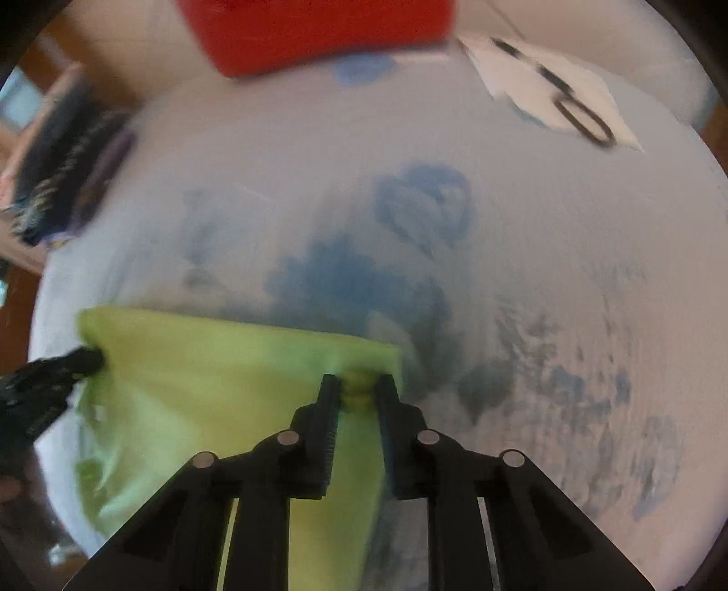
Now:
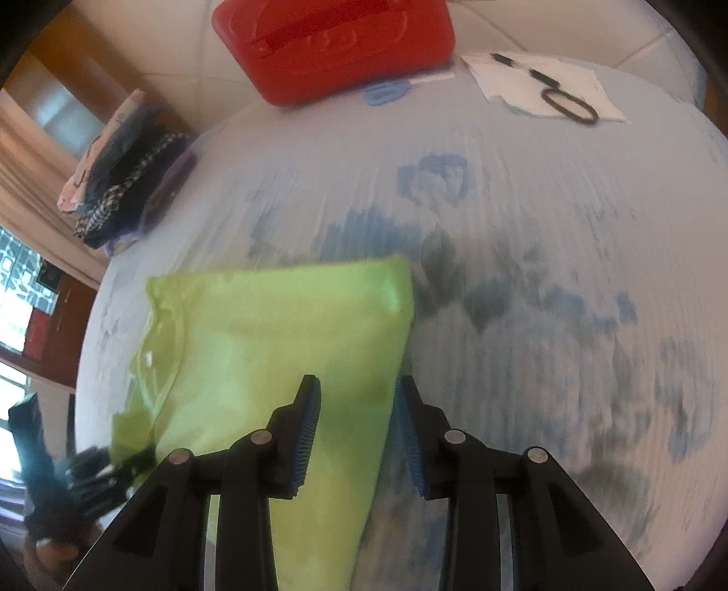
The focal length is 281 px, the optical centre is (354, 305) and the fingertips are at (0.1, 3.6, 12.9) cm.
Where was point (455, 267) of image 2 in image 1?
[450, 340]
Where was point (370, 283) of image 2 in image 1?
[347, 364]
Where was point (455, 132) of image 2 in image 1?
[451, 136]
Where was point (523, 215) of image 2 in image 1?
[531, 269]
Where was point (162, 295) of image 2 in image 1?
[94, 333]
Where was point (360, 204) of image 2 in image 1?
[327, 230]
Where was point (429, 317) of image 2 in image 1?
[416, 401]
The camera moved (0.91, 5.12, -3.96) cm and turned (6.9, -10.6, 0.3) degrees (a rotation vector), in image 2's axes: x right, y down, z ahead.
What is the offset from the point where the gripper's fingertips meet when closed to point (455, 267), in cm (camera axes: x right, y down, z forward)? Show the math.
Match in image 1: (450, 340)
Lens distortion: small
Corrected for the turn = (450, 340) rotated by (-6.9, 10.6, -0.3) degrees = (516, 379)
Disparity in y = 379 − 267 = 112 px
Pixels from centre = 379 − 305 = 74 px
Depth = (focal length × move down − pixels from centre × move ahead) / disparity = (281 × 5.12 − 74 × (-3.96)) / 112 = (1438.72 − (-293.04)) / 112 = 1731.76 / 112 = 15.5 cm
Right of the camera ≈ 5.8 cm
Down from the camera ≈ -2.2 cm
From the fingertips = (right, down, depth) − fingertips = (5.8, -2.2, 15.5) − (0.1, 3.6, 12.9) = (5.7, -5.8, 2.6) cm
Would closing now pinch that exact spot? no
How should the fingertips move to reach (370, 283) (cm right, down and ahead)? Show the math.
Match in image 1: (347, 364)
Lens distortion: small
Corrected for the turn = (347, 364) rotated by (-6.9, 10.6, -0.3) degrees = (401, 401)
Disparity in y = 401 − 283 = 118 px
Pixels from centre = 401 − 305 = 96 px
Depth = (focal length × move down − pixels from centre × move ahead) / disparity = (281 × 5.12 − 96 × (-3.96)) / 118 = (1438.72 − (-380.16)) / 118 = 1818.88 / 118 = 15.4 cm
Right of the camera = (x − centre x) × depth / focal length = (370 − 354) × 15.4 / 281 = 0.9 cm
Down from the camera = (y − centre y) × depth / focal length = (283 − 305) × 15.4 / 281 = -1.2 cm
From the fingertips = (right, down, depth) − fingertips = (0.9, -1.2, 15.4) − (0.1, 3.6, 12.9) = (0.8, -4.8, 2.5) cm
Would closing now pinch that exact spot? no
